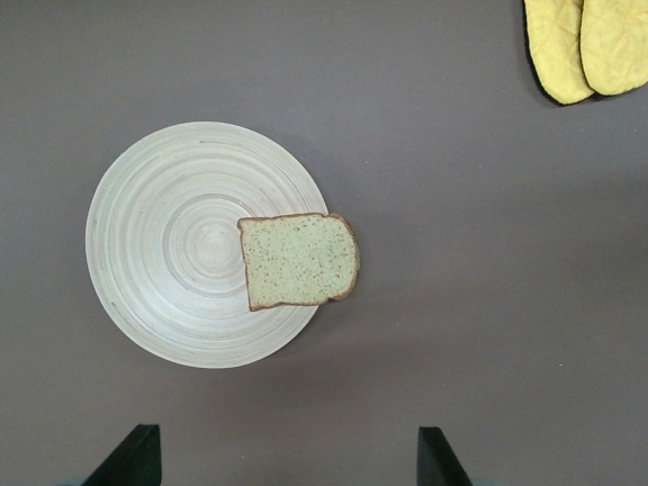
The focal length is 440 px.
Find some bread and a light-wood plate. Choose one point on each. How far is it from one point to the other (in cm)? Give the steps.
Bread: at (298, 259), depth ≈ 52.0 cm
Light-wood plate: at (169, 254), depth ≈ 55.5 cm
Difference across the image ≈ 16.7 cm
Depth difference = 55.5 - 52.0 = 3.5 cm
Straight-line distance = √(difference across the image² + depth difference²) = √(16.7² + 3.5²) = 17.1 cm
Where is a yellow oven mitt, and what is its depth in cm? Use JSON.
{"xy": [592, 42], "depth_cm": 51.2}
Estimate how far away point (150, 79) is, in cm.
53.0
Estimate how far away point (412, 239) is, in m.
0.57
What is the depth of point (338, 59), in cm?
53.3
